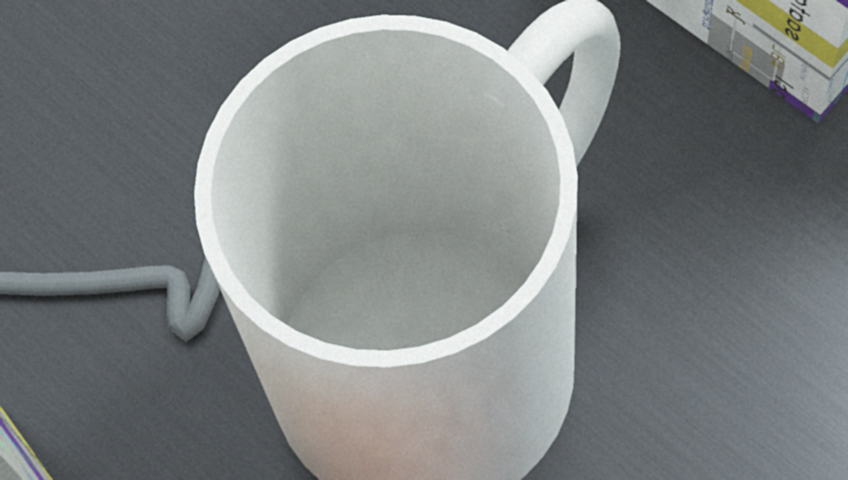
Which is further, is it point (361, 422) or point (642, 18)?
point (642, 18)

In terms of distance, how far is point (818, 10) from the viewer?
46.2 centimetres

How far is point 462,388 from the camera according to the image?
39.6 cm

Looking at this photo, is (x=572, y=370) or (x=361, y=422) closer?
(x=361, y=422)

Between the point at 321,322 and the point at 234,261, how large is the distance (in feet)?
0.25

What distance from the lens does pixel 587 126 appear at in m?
0.47

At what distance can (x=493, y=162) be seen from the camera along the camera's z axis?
0.45 metres

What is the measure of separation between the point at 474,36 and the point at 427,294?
0.11m

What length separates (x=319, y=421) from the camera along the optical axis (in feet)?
1.38

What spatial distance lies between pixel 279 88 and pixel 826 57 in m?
0.14

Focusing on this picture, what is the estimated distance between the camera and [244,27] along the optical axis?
0.53 meters

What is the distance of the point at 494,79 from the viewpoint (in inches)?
16.00

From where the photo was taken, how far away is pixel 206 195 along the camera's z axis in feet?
1.28

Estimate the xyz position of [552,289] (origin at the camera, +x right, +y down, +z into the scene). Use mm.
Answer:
(24, 9, 389)

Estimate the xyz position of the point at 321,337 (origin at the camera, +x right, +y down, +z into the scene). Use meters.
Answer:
(-0.025, 0.023, 0.490)

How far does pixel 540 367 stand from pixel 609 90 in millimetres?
76

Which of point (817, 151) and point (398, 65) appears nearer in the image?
point (398, 65)

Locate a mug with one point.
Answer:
(409, 238)
